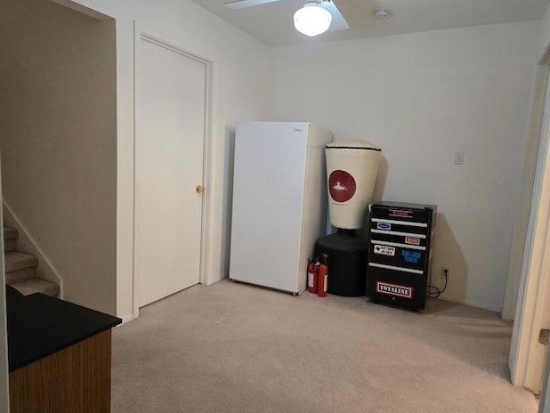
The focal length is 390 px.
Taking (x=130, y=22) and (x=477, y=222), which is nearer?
(x=130, y=22)

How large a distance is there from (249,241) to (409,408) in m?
2.02

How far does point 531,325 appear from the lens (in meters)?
2.13

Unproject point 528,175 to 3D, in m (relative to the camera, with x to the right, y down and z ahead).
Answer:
(1.96, -0.24, 3.02)

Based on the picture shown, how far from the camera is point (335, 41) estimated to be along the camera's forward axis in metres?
3.81

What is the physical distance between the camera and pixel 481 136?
130 inches

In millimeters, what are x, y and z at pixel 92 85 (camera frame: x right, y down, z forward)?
(-1223, -806, 2595)

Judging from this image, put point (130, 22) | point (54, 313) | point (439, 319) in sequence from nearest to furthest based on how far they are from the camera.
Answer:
1. point (54, 313)
2. point (130, 22)
3. point (439, 319)

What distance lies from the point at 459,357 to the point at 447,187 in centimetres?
154

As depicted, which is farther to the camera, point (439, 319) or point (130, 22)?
point (439, 319)

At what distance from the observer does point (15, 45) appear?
299 cm

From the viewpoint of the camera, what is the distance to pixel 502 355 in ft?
8.25

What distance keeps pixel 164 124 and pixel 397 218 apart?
201cm

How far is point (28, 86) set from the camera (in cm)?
294

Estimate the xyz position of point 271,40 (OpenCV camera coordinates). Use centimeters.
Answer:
(-3, -167, 391)

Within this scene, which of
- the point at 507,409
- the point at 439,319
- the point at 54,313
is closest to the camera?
the point at 54,313

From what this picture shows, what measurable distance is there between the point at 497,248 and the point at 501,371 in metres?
1.30

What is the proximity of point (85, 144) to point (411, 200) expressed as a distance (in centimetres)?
276

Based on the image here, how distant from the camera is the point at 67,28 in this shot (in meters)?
2.67

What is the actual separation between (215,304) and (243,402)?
1273 millimetres

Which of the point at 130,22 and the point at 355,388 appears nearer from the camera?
the point at 355,388

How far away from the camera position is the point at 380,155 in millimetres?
3623

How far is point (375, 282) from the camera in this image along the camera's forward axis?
3256 millimetres
